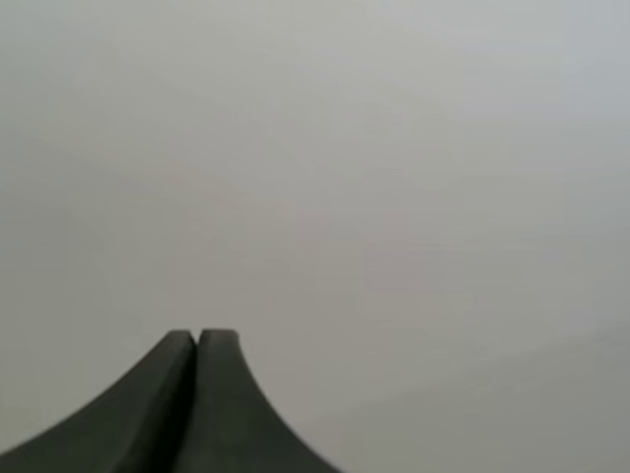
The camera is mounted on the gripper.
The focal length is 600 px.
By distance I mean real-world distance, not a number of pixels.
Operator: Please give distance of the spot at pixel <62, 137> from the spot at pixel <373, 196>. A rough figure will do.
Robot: That's roughly 18 centimetres.
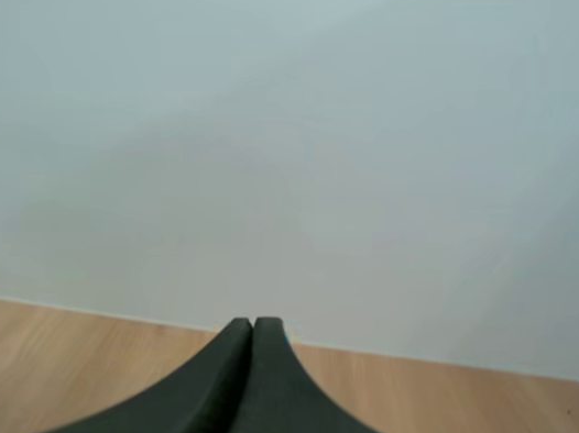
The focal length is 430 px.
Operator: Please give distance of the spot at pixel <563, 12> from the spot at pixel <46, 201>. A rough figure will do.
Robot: That's roughly 51 centimetres.
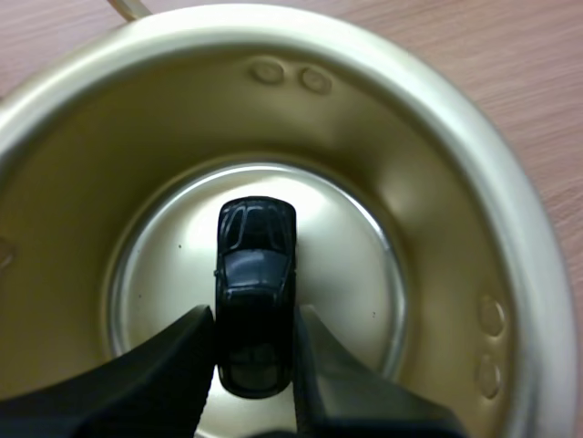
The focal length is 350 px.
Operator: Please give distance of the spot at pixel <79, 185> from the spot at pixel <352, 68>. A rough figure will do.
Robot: That's roughly 10 centimetres.
